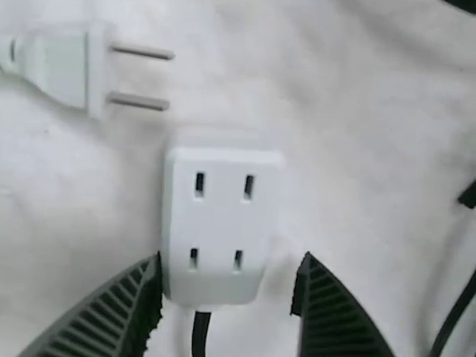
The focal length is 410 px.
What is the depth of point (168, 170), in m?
0.100
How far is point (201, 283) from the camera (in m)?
0.114
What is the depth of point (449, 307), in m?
0.139
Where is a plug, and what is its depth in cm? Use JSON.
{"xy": [221, 177], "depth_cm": 9.9}
